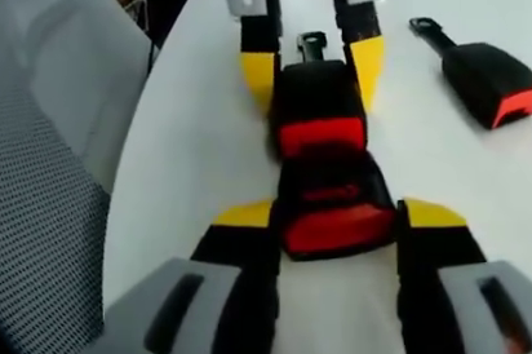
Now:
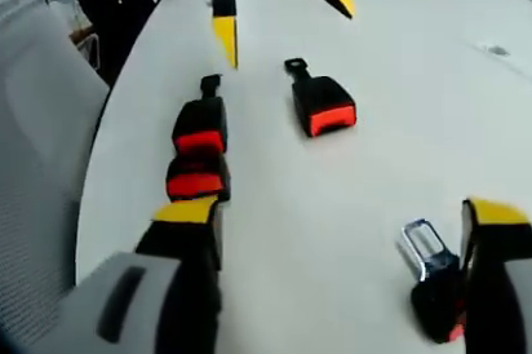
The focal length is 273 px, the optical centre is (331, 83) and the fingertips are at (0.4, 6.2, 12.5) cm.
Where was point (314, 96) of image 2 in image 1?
[493, 70]
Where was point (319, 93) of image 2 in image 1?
[497, 67]
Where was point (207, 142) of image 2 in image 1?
[343, 137]
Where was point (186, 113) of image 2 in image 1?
[288, 84]
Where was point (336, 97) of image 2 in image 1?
[519, 74]
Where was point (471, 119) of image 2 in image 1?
out of view
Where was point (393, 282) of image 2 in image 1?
out of view
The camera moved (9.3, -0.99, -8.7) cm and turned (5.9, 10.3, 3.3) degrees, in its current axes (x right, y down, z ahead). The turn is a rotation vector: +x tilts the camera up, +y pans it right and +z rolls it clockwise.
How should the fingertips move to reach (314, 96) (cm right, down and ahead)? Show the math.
Same point in image 1: (493, 70)
Lens distortion: too large to triangulate
Estimated depth ≈ 26.1 cm
Right of the camera = (x − centre x) × depth ÷ focal length = (314 − 331) × 26.1 ÷ 273 = -1.6 cm
Down from the camera = (y − centre y) × depth ÷ focal length = (96 − 83) × 26.1 ÷ 273 = 1.2 cm
From the fingertips = (right, down, depth) − fingertips = (-1.6, 1.2, 26.1) − (0.4, 6.2, 12.5) = (-2.0, -5.0, 13.6) cm
If I closed now, would that point be between the fingertips? no
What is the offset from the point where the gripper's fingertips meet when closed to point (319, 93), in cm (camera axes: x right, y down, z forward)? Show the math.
Same point in image 1: (497, 67)
Lens distortion: too large to triangulate
Estimated depth ≈ 26.4 cm
Right of the camera = (x − centre x) × depth ÷ focal length = (319 − 331) × 26.4 ÷ 273 = -1.2 cm
Down from the camera = (y − centre y) × depth ÷ focal length = (93 − 83) × 26.4 ÷ 273 = 1.0 cm
From the fingertips = (right, down, depth) − fingertips = (-1.2, 1.0, 26.4) − (0.4, 6.2, 12.5) = (-1.6, -5.2, 13.9) cm
If I closed now, would that point be between the fingertips? no
